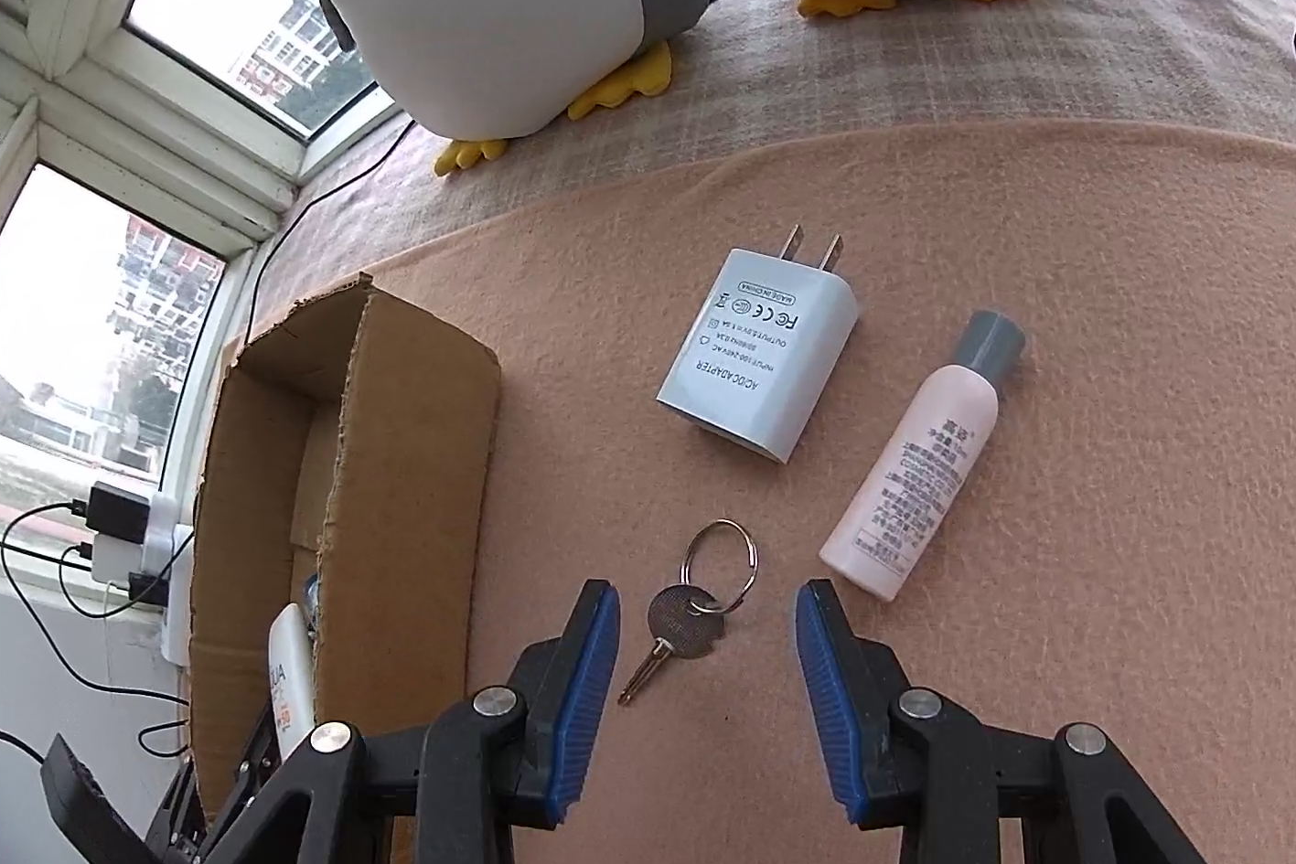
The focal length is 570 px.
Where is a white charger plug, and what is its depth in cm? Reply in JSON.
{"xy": [772, 327], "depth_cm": 13.3}
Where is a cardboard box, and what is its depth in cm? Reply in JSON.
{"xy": [355, 419], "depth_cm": 13.4}
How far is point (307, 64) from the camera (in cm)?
31.9
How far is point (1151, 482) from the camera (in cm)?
10.6
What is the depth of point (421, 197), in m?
0.283
